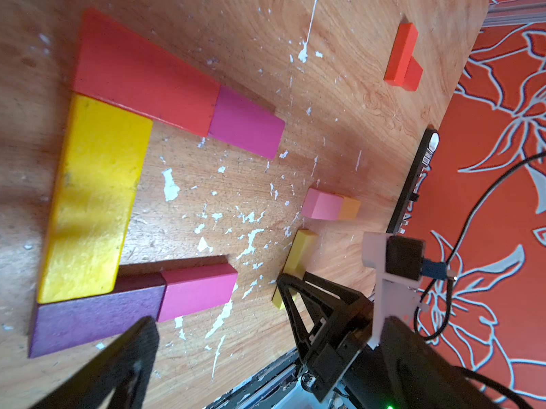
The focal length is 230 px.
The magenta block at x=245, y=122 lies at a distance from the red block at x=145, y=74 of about 60 mm.
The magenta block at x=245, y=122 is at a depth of 145 mm.
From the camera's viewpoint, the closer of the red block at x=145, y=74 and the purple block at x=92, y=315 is the red block.
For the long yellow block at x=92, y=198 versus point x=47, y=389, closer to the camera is the long yellow block at x=92, y=198.
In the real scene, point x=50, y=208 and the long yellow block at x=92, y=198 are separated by 22 mm, point to point.
